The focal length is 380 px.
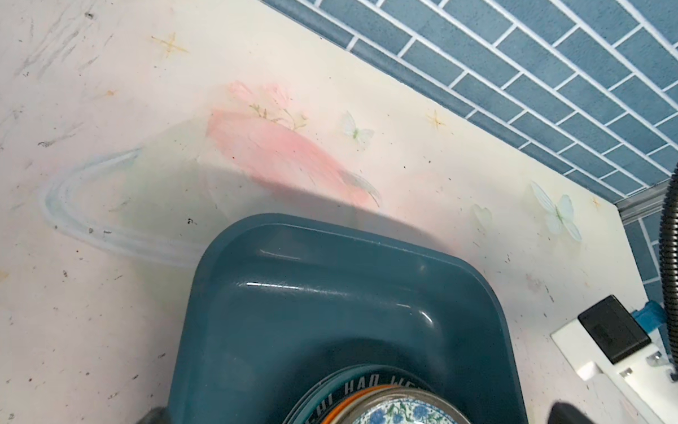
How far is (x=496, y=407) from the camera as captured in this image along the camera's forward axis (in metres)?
0.300

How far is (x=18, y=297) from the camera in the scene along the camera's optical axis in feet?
0.756

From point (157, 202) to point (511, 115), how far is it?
1.687 ft

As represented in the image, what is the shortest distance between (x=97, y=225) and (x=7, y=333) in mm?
72

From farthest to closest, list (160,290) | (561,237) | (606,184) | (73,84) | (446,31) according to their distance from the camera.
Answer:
(606,184) > (561,237) > (446,31) > (73,84) > (160,290)

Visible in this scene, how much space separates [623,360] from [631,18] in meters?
0.422

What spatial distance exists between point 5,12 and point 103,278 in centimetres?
20.5

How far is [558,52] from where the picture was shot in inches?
18.88

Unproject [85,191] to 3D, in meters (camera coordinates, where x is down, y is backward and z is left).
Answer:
(-0.013, -0.269, 0.172)

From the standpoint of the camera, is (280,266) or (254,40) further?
(254,40)

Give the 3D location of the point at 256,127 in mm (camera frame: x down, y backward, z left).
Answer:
(-74, -359, 77)

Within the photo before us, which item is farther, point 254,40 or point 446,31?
point 446,31

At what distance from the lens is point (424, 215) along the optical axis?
425mm

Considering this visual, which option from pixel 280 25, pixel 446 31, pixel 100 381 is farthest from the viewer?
pixel 446 31

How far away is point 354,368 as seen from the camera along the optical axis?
27.9 centimetres

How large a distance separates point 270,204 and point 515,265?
1.065 ft

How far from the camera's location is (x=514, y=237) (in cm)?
49.6

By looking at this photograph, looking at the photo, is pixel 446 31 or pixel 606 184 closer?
pixel 446 31

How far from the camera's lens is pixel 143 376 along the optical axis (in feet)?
0.798

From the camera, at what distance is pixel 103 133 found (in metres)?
0.290

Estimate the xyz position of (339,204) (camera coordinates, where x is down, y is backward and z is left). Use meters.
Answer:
(-0.006, -0.371, -0.001)

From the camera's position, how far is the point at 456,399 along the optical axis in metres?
0.330

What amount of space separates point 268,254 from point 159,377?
0.096 m
